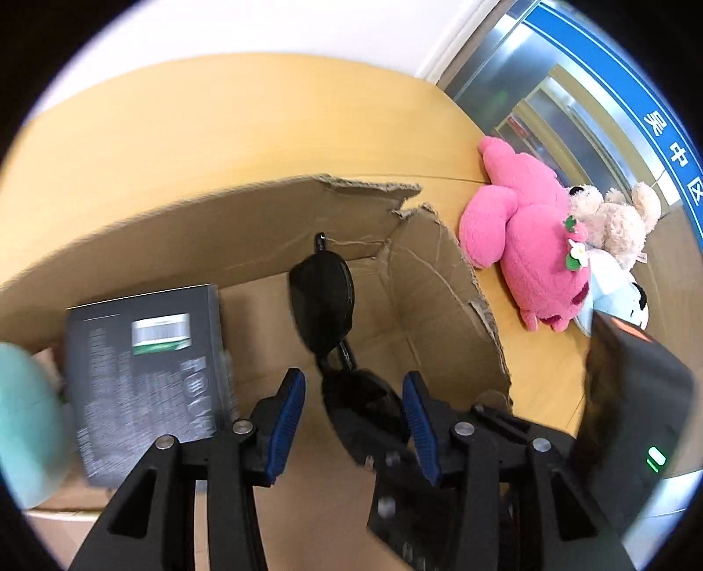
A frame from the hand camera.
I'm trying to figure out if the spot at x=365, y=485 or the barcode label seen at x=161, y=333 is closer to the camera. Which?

Measured from the camera, the closer of the spot at x=365, y=485 and the barcode label seen at x=161, y=333 is the barcode label seen at x=161, y=333.

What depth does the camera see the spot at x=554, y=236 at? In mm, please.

Measured from the camera, the spot at x=554, y=236 is 204 millimeters away.

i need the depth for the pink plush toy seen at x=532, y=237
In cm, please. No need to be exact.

The distance between the lens and the pink plush toy seen at x=532, y=237 is 23 centimeters.

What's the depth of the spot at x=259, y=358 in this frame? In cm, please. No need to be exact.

From the lens, the spot at x=259, y=358 is about 16 centimeters away.

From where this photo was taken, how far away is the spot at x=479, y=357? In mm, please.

The distance from the camera to the spot at x=479, y=357 is 147 millimeters.

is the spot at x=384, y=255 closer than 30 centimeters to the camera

yep

